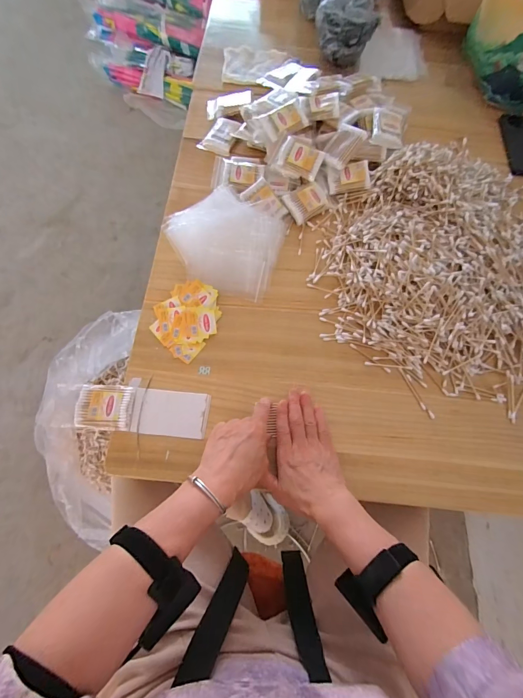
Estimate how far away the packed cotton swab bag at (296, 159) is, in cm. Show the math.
Edge pixels: (278, 152), (321, 166)
True span ≈ 7.8 cm
Apparent span = √((321 − 278)² + (166 − 152)²) = 45 px
Focal length ≈ 340 px
Depth = focal length × true span / apparent span = 340 × 7.8 / 45 = 58.9 cm
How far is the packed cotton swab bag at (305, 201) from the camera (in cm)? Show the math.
Edge pixels: (289, 212), (323, 190)
True span ≈ 7.1 cm
Apparent span = √((323 − 289)² + (212 − 190)²) = 40 px
Depth = focal length × true span / apparent span = 340 × 7.1 / 40 = 60.4 cm
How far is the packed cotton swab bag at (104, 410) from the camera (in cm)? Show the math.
Edge pixels: (75, 408), (132, 408)
True span ≈ 8.0 cm
Apparent span = 132 − 75 = 57 px
Depth = focal length × true span / apparent span = 340 × 8.0 / 57 = 47.7 cm
